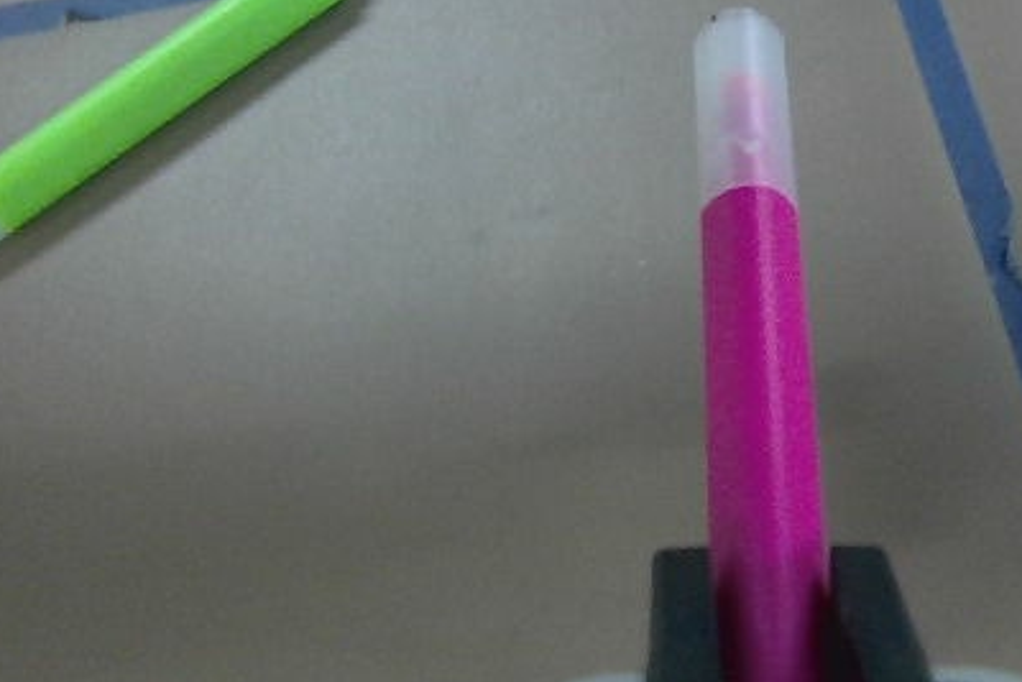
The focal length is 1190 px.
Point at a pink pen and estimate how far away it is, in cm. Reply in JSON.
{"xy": [770, 563], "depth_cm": 14.5}
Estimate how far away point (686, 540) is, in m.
0.227
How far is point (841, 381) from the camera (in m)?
0.238
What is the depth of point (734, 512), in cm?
15.1
